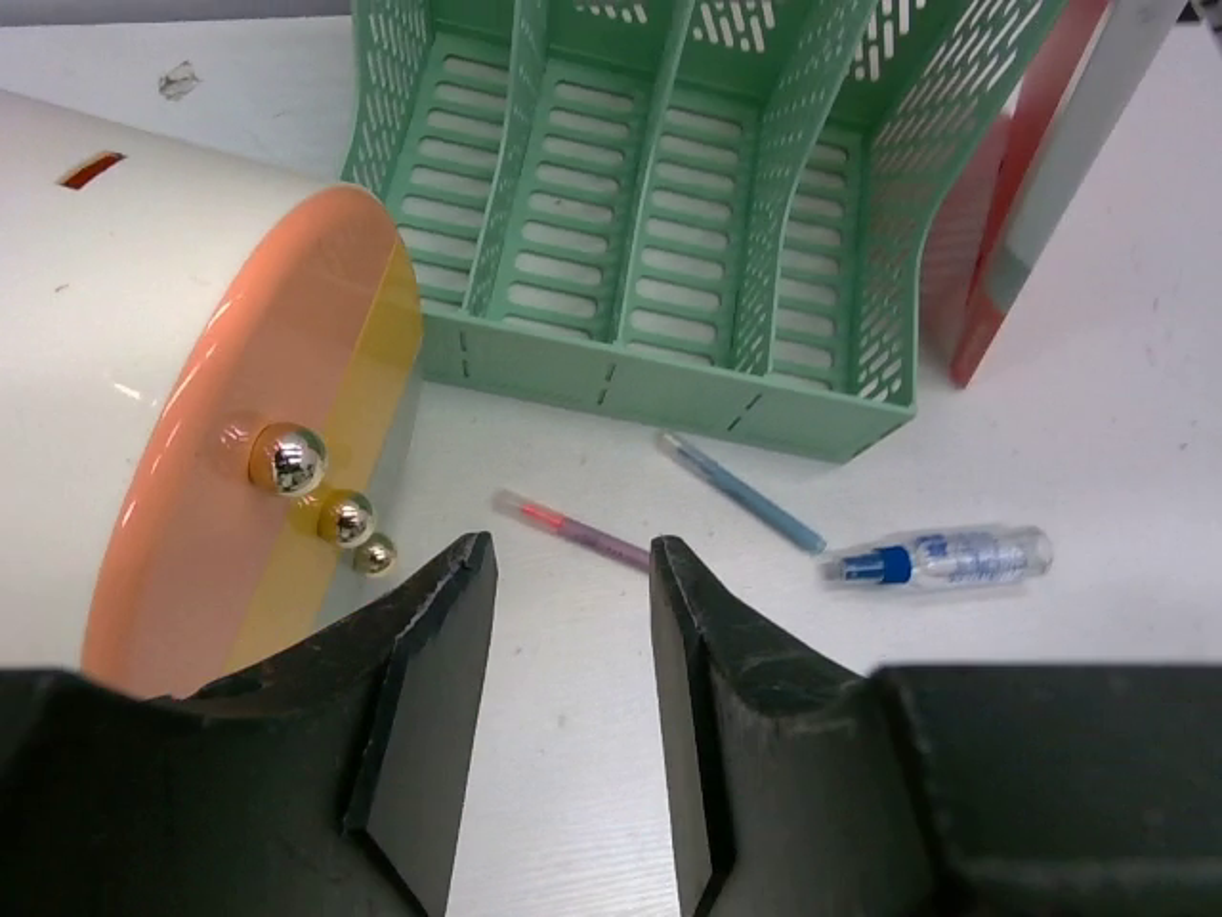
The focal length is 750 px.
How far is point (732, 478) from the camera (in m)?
0.458
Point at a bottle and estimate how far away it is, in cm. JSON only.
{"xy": [986, 554], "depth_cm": 44.4}
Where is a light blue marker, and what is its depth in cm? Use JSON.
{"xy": [684, 453], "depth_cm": 46.1}
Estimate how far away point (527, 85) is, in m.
0.450
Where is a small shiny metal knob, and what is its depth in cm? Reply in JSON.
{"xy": [291, 453], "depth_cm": 22.0}
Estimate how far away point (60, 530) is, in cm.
17.2
